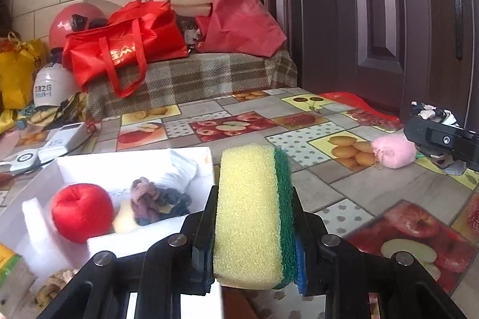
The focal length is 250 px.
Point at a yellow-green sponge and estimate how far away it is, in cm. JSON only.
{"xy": [253, 230], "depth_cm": 8.3}
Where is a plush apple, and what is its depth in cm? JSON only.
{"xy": [81, 209], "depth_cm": 18.7}
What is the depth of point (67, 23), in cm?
62.9
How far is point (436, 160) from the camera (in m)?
0.158
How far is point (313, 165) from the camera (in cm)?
35.6
